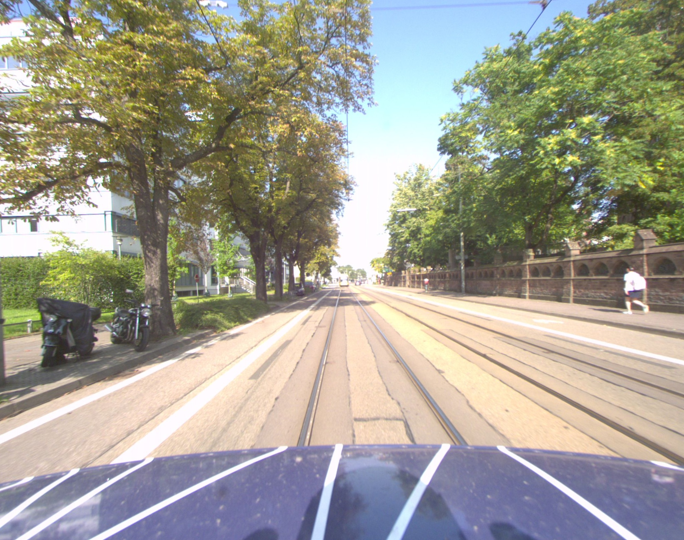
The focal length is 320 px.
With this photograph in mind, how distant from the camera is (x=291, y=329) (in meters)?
10.8

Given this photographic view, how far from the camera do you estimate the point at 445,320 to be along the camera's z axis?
12.1 metres

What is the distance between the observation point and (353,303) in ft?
72.4

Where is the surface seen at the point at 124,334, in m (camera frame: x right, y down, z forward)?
(-5.20, 1.55, 7.42)

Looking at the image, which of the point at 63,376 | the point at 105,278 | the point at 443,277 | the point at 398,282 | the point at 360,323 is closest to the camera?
the point at 63,376

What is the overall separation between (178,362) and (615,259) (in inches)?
610

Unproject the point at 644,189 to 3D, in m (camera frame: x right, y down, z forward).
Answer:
(14.65, -3.87, 15.61)

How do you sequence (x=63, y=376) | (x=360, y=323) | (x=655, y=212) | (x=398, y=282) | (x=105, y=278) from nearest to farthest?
(x=63, y=376) < (x=360, y=323) < (x=105, y=278) < (x=655, y=212) < (x=398, y=282)

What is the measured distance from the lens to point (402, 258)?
203ft

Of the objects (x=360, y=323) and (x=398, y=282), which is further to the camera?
(x=398, y=282)

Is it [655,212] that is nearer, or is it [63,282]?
[63,282]

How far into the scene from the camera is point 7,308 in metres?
17.9

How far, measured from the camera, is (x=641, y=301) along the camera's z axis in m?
10.3

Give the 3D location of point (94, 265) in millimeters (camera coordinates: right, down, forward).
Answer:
(-11743, -207, 14970)

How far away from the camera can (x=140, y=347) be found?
6.92 m

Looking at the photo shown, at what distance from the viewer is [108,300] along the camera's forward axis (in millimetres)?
17932

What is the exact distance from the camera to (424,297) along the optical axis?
87.2ft

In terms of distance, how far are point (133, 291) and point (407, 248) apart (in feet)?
155

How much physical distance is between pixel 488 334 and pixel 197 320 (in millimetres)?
9404

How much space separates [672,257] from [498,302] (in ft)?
27.9

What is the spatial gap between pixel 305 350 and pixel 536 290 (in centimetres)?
1525

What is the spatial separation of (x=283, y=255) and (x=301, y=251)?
194cm
